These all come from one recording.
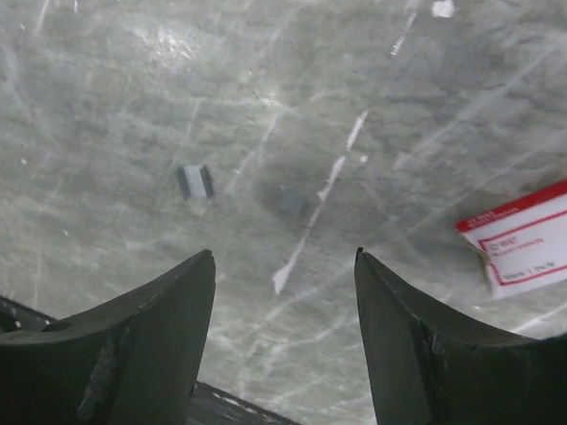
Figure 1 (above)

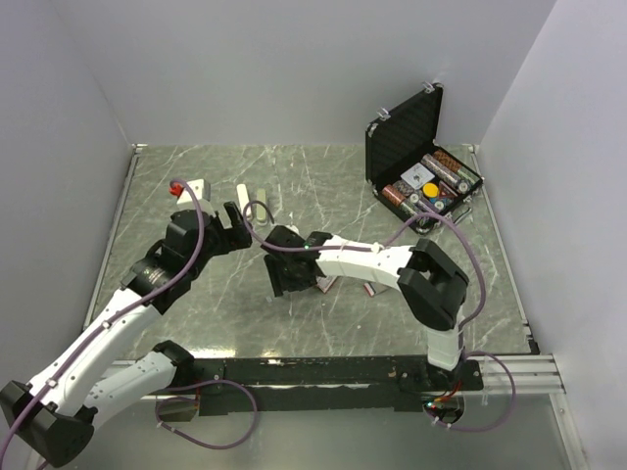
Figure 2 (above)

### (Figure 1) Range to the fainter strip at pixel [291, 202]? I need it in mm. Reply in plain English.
The distance from the camera to the fainter strip at pixel [291, 202] is 177 millimeters.

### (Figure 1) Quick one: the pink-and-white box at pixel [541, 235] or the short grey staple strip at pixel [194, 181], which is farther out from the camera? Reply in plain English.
Ranking the short grey staple strip at pixel [194, 181] and the pink-and-white box at pixel [541, 235] by depth, the farther comes out as the short grey staple strip.

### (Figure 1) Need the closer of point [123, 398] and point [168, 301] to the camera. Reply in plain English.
Of point [123, 398] and point [168, 301], nearest the camera position is point [123, 398].

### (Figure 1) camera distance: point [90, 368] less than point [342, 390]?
Yes.

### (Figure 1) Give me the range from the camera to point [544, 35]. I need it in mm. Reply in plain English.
The z-distance from the camera to point [544, 35] is 124 millimeters.

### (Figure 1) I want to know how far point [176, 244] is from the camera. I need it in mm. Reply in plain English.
Point [176, 244] sits 206 millimeters from the camera.

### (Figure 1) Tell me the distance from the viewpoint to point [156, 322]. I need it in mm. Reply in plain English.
In camera coordinates, point [156, 322] has a depth of 89 millimeters.

